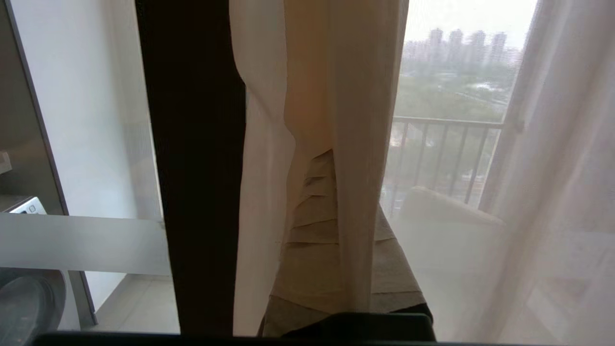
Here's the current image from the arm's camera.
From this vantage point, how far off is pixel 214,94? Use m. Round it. approx. 0.28 metres
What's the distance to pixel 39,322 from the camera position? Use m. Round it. approx. 1.23 metres
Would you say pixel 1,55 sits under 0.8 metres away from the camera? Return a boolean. false
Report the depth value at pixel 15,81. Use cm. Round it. approx. 113 centimetres
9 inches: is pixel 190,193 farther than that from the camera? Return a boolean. true
